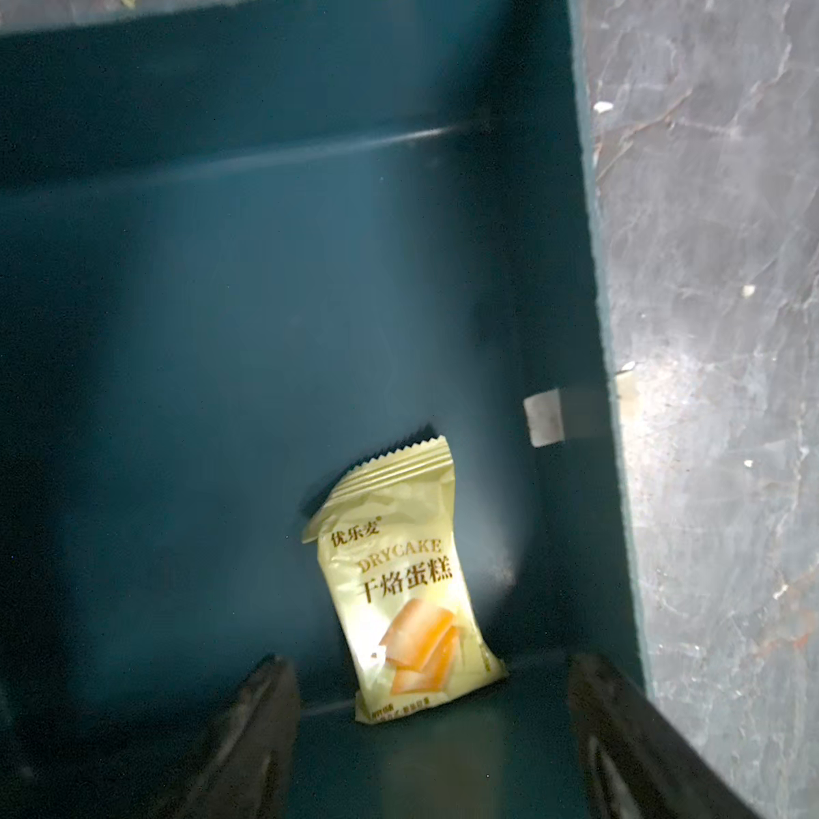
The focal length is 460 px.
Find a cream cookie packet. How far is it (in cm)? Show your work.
Pixel: (405, 587)
Edge pixels: (367, 461), (438, 705)
Span in the image = sqrt((438 - 367)**2 + (705 - 461)**2) = 254 px
Physical span ~ 8.3 cm
Depth = focal length * physical span / span in the image = 460 * 8.3 / 254 = 15.0 cm
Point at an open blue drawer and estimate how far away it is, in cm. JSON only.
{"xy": [137, 319], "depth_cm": 14.7}
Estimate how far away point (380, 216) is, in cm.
14.9
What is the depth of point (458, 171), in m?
0.149
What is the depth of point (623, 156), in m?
0.155
